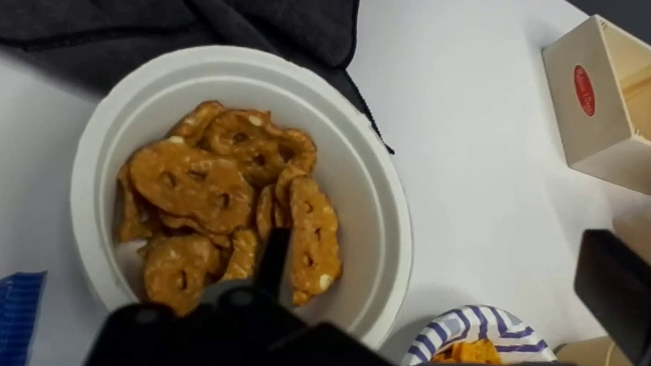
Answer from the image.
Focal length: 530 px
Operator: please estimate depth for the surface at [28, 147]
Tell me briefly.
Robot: It's roughly 9.7 inches from the lens.
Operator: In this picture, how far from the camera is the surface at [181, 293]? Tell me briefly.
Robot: Looks like 8.9 inches.
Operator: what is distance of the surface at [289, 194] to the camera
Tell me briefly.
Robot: It's about 10.1 inches away.
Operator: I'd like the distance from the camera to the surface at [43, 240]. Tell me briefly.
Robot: 9.2 inches or so.
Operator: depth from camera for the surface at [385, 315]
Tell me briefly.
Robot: Estimated at 9.4 inches.
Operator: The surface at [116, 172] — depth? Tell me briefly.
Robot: Close to 8.9 inches.
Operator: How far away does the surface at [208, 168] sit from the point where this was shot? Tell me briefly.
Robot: I'd say 9.9 inches.
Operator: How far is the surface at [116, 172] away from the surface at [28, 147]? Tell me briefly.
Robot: My estimate is 2.1 inches.
